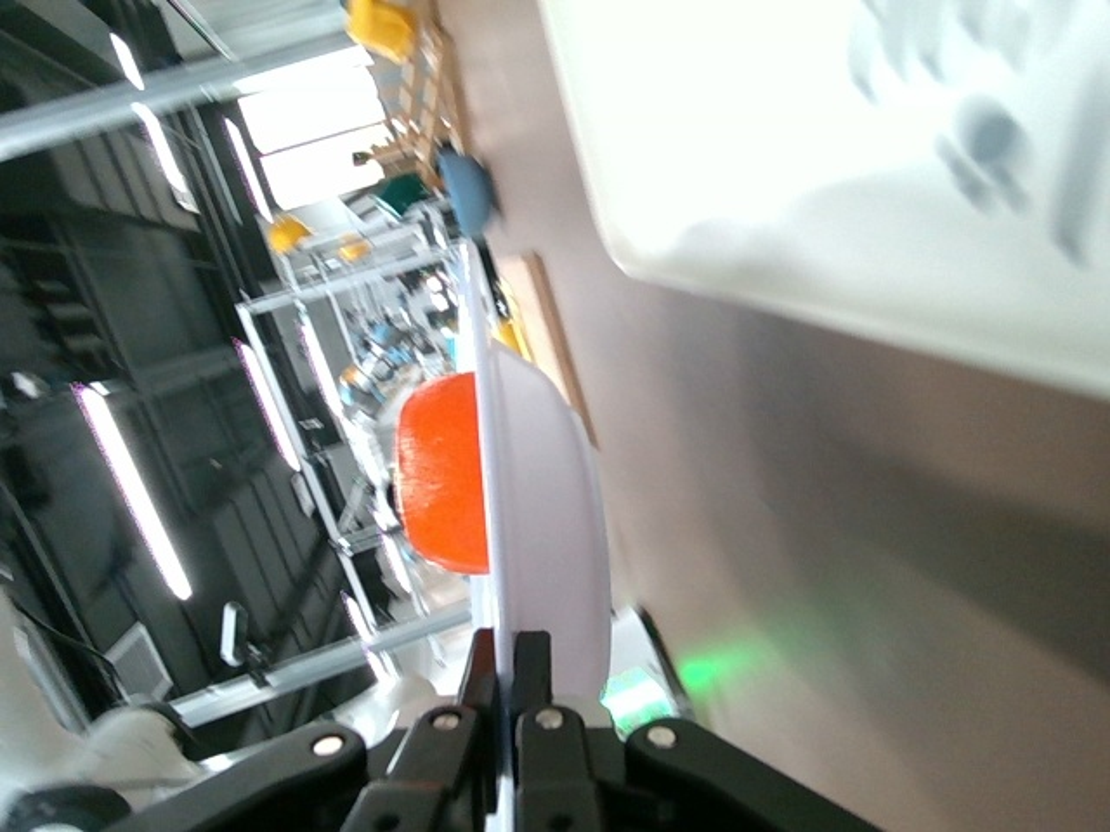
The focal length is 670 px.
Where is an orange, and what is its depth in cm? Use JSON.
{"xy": [441, 470], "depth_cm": 21.0}
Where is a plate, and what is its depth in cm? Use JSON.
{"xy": [552, 519], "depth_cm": 16.2}
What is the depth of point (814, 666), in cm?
32.3
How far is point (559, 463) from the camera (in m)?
0.17
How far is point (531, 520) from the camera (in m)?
0.16
